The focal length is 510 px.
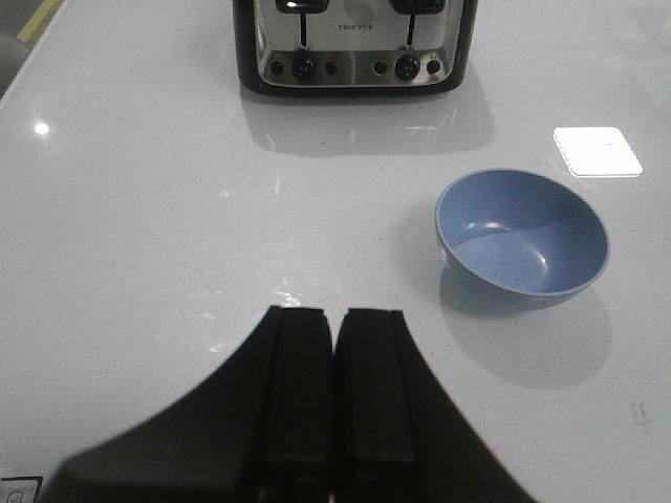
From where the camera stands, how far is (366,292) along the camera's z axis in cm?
43.6

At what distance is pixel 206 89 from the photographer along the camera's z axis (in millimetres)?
632

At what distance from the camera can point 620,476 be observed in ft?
1.13

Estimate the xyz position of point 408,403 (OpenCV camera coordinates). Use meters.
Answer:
(0.012, 0.028, 0.083)

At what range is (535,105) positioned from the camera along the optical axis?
0.63 metres

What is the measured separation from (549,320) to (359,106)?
328mm

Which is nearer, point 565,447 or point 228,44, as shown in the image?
point 565,447

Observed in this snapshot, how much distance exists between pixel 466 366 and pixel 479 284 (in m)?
0.06

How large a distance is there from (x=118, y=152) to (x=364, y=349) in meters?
0.52

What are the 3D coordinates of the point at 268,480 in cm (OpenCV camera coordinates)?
(-0.9, 3.5, 7.3)

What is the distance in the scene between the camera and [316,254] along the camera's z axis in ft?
1.52

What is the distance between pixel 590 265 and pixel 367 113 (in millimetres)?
307

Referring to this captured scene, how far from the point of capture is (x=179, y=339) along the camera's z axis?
0.40m

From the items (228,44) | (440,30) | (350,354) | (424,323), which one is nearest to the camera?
(350,354)

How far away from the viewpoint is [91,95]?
2.024 ft

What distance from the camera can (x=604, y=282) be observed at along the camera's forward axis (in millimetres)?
451

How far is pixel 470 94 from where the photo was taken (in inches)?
25.12

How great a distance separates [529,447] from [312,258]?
0.732ft

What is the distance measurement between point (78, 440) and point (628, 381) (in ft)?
1.30

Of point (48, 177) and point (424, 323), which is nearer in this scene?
point (424, 323)

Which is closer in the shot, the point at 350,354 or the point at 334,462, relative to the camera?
the point at 334,462

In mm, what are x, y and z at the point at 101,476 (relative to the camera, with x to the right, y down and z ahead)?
(-28, 29, 61)

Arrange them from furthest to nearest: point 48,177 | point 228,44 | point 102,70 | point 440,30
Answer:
point 228,44 → point 102,70 → point 440,30 → point 48,177
